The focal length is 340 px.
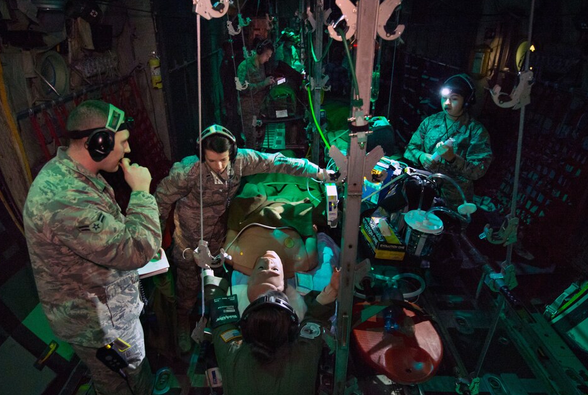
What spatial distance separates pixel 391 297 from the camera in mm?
2893

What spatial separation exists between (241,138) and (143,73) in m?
3.04

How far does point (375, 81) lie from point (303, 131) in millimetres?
1435

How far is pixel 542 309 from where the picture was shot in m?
4.00

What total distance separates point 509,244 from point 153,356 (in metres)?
3.25

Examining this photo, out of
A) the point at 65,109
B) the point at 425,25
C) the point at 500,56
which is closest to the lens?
the point at 65,109

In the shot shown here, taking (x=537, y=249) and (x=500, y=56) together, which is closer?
(x=537, y=249)

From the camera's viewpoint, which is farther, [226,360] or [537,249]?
[537,249]

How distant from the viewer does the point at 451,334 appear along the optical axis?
3.50 meters

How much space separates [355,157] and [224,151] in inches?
63.2

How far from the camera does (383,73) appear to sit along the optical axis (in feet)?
27.9

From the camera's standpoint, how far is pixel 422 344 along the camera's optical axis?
8.84 ft

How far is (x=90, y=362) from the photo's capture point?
2186mm

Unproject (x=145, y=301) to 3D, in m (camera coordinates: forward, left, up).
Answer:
(2.95, 1.32, -0.92)

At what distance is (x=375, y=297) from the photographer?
2894mm

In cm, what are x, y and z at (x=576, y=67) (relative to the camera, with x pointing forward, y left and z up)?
(465, -366, 169)

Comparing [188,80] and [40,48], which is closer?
[40,48]

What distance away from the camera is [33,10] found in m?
2.55

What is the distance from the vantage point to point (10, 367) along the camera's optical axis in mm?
2489

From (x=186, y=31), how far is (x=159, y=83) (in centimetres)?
221

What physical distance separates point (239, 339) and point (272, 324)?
0.32 metres

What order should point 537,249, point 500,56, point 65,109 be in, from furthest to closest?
point 500,56 → point 537,249 → point 65,109

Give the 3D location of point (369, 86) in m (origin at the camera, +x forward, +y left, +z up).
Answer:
(1.48, -0.32, 0.47)
